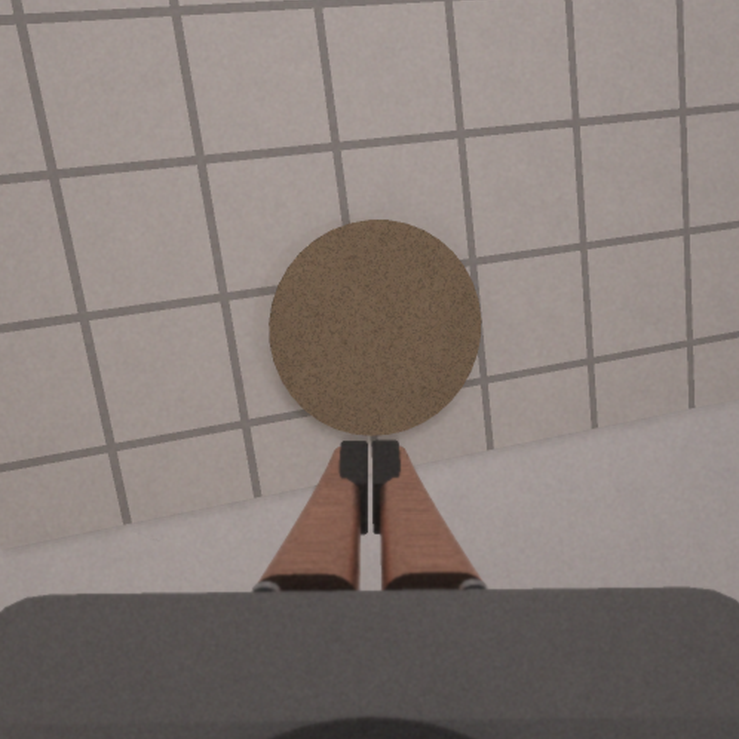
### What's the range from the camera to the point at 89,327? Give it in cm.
25.4

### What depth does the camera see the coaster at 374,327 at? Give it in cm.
27.5

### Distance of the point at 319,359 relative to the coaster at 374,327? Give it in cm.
2.8

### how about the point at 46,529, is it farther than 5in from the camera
yes

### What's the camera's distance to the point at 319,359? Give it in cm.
27.2

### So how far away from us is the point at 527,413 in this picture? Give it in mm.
304

